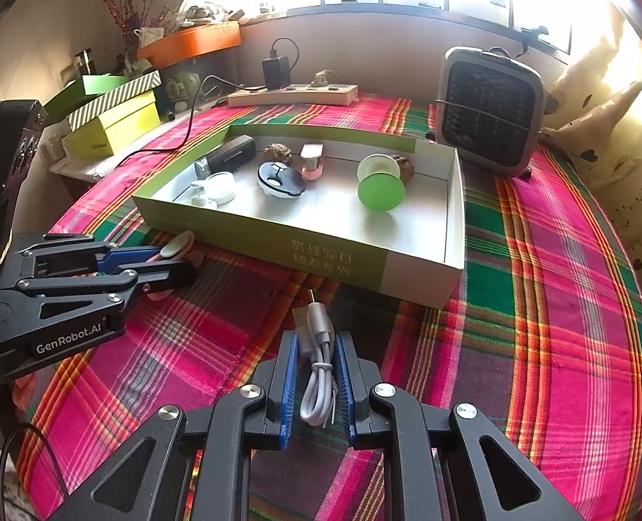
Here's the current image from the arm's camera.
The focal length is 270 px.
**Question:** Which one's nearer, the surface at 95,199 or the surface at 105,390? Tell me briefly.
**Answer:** The surface at 105,390, it seems.

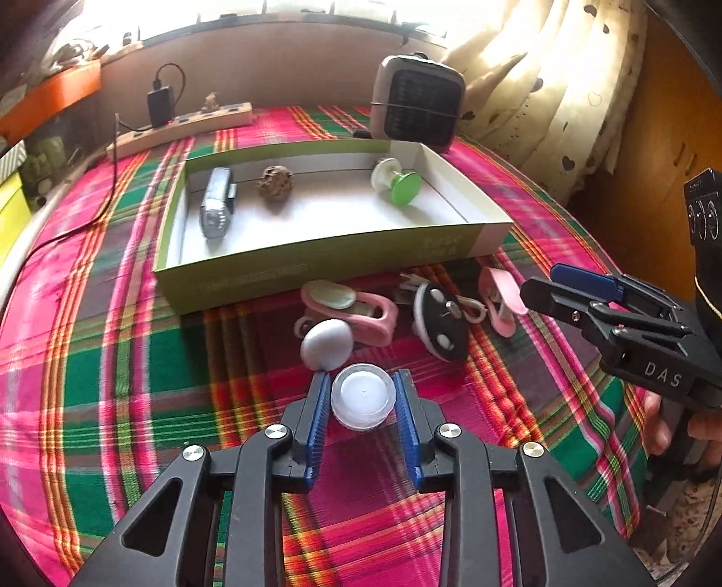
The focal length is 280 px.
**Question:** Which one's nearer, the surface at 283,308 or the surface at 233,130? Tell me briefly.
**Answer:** The surface at 283,308, it seems.

